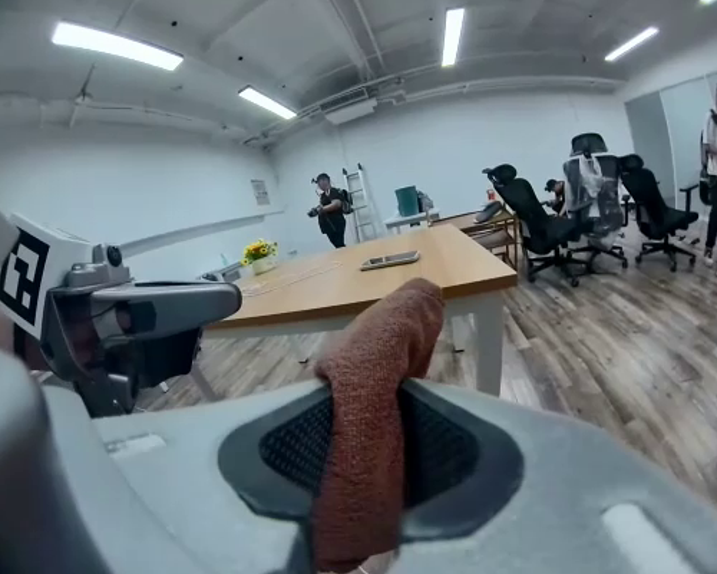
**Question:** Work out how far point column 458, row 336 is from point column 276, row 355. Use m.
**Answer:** 1.43 m

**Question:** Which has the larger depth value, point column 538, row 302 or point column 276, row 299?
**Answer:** Point column 538, row 302

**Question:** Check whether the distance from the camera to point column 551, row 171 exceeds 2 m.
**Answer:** Yes

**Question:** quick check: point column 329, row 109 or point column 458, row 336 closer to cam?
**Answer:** Point column 458, row 336

